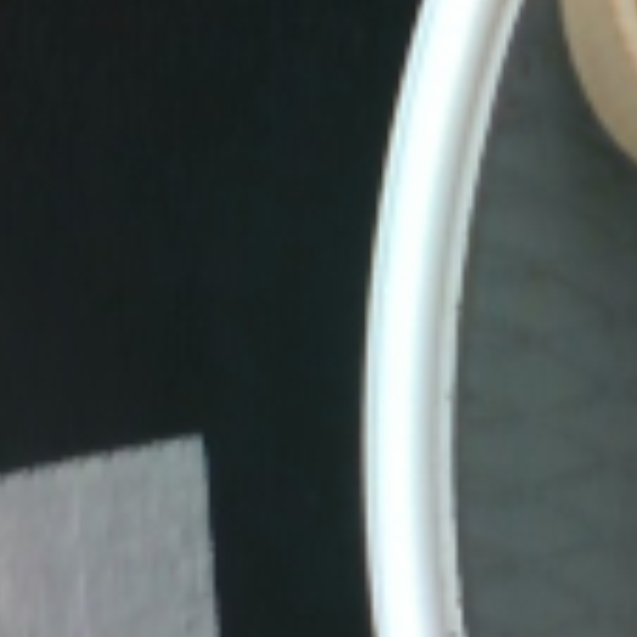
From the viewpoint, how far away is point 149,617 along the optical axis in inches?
18.33

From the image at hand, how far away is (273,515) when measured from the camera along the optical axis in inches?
18.15

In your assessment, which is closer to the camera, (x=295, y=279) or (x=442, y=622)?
(x=442, y=622)

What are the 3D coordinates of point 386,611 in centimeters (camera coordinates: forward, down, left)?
(27.4, 3.9, -1.3)

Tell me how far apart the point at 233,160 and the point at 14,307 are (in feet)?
0.26

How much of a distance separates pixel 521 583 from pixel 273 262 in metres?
0.20

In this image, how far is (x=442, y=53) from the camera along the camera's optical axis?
0.890ft

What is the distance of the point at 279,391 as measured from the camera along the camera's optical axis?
0.46 metres

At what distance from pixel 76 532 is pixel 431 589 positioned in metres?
0.22

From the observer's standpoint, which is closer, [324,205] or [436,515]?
[436,515]

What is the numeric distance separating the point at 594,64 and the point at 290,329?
232 millimetres

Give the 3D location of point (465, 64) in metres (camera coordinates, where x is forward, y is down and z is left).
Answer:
(0.272, -0.034, -0.029)

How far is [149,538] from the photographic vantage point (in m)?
0.47

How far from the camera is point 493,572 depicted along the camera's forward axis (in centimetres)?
27.8

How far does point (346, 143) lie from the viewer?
0.46 meters

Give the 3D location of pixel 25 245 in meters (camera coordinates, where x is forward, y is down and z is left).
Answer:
(0.473, -0.016, 0.097)

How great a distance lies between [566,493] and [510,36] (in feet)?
0.21

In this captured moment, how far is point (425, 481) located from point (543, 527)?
0.03 metres

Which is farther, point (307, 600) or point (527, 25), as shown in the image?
point (307, 600)

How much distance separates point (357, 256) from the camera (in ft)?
1.50

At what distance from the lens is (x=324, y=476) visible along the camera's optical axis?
1.506 feet
